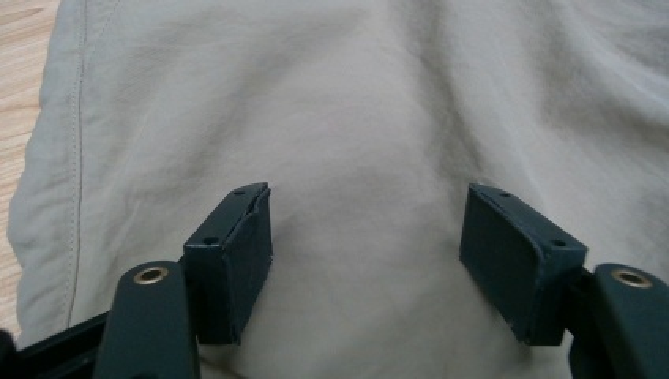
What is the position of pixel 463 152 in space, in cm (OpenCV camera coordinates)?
(4.1, -1.2, 11.0)

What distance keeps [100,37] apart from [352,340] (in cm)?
16.7

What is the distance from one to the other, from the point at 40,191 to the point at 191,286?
3.19 inches

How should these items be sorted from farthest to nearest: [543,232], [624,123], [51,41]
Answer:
[51,41], [624,123], [543,232]

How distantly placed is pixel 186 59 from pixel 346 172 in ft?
0.30

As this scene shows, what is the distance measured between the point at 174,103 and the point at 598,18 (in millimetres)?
186

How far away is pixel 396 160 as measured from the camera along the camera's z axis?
106 mm

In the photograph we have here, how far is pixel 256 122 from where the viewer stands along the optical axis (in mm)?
122

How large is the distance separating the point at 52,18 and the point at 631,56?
261mm

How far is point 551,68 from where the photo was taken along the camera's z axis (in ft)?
0.44

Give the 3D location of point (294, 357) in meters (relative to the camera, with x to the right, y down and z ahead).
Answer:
(-0.010, 0.042, 0.084)

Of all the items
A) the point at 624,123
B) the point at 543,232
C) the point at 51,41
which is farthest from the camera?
the point at 51,41

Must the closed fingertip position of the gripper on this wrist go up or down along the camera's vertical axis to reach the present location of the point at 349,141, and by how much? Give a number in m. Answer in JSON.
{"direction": "up", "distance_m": 0.023}

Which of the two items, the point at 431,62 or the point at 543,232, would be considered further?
the point at 431,62

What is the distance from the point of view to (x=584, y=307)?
0.209ft

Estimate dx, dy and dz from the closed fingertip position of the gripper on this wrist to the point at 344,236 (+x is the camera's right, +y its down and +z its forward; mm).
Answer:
(-7, 6, -16)

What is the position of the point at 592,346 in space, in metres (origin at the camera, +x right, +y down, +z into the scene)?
(0.046, 0.028, 0.061)

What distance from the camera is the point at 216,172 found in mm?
112

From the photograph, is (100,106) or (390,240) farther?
(100,106)

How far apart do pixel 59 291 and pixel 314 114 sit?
0.313 feet

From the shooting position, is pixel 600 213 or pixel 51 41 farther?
pixel 51 41

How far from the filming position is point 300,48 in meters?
0.15

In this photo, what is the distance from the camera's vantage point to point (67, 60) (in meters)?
0.15

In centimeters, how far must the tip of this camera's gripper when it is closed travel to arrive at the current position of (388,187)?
1.5

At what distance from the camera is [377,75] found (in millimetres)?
141

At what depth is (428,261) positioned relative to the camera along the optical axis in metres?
0.10

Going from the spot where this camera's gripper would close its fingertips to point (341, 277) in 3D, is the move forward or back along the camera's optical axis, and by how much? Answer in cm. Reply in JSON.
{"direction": "back", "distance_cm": 2.1}
